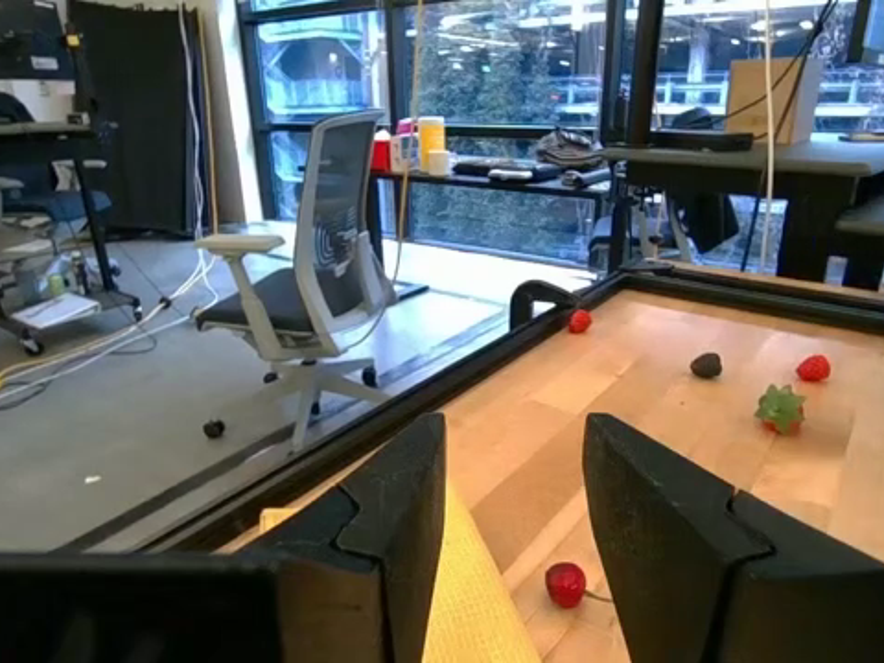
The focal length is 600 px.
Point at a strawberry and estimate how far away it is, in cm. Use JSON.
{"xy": [579, 321], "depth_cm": 67.1}
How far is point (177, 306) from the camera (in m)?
3.293
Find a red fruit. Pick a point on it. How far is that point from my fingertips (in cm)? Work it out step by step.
Where the fingertips would meet: pixel (519, 440), depth: about 11.0 cm
Red fruit: pixel (562, 577), depth: about 31.5 cm
Ahead = object depth - fingertip depth = 31.5 - 11.0 = 20.5 cm
Right of the fingertips: about 4.2 cm
Down from the fingertips: about 10.9 cm
Straight-line distance = sqrt(ahead^2 + right^2 + down^2) = sqrt(20.5^2 + 4.2^2 + 10.9^2) = 23.6 cm
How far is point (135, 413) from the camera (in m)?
2.221
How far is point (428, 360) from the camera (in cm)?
271.4
